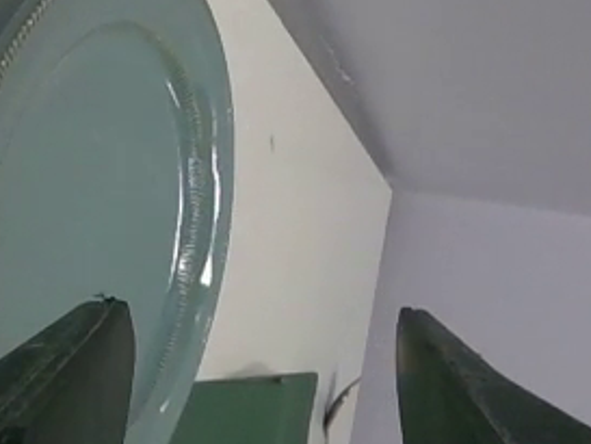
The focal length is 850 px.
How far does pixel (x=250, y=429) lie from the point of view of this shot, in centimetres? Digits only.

56.7

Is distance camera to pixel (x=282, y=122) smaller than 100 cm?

yes

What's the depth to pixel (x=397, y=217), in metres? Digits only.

1.188

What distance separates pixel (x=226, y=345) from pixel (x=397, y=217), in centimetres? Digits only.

70.1

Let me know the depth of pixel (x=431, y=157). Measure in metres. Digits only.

0.995

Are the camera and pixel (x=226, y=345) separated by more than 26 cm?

yes

